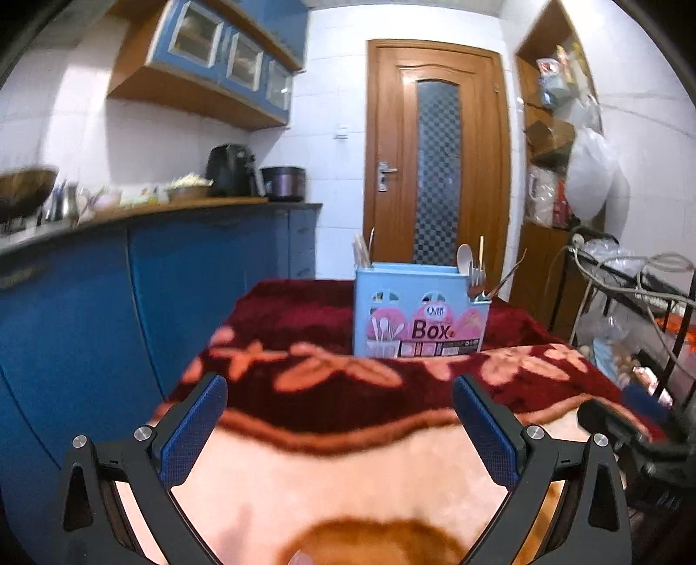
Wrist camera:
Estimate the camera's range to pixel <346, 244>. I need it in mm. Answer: about 1614 millimeters
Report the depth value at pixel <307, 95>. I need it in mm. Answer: about 1342 millimeters
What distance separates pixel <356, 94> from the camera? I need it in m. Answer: about 1.286 meters
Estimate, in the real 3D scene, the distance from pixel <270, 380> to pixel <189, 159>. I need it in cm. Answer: about 132.2 centimeters
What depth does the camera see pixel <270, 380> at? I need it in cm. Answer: about 27.7 centimeters
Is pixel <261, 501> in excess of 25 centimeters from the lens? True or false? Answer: false
